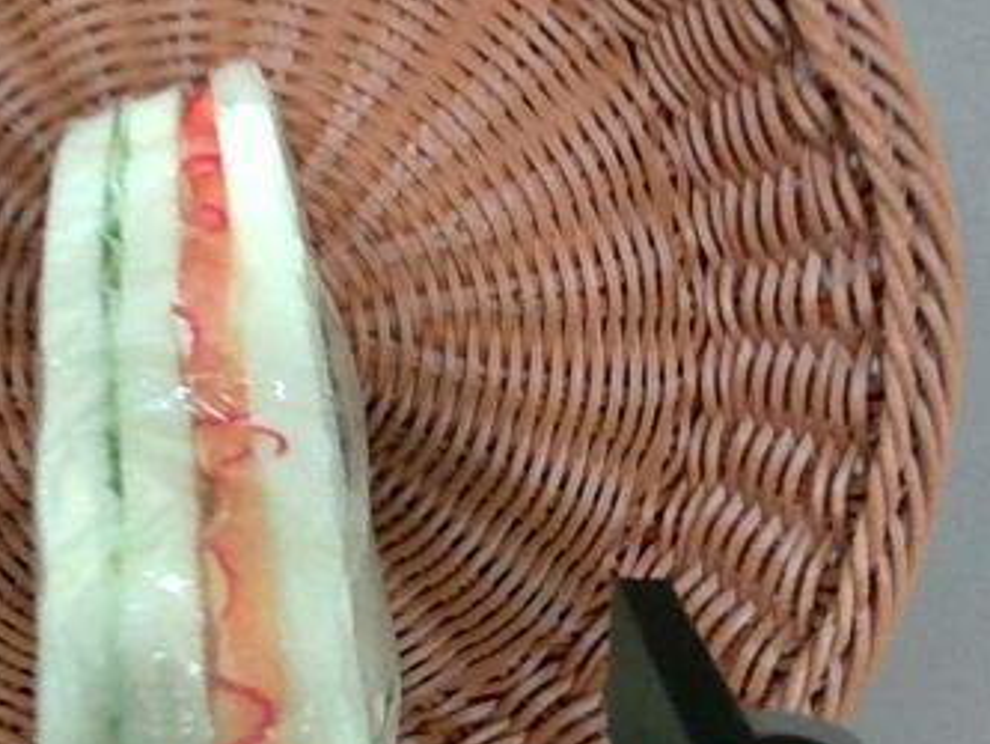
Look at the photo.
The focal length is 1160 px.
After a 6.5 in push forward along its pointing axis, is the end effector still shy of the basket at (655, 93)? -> No
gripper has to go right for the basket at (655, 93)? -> Yes
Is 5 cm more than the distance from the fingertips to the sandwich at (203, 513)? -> Yes
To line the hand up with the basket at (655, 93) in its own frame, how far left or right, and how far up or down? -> Right: 3.1 in, up: 2.6 in
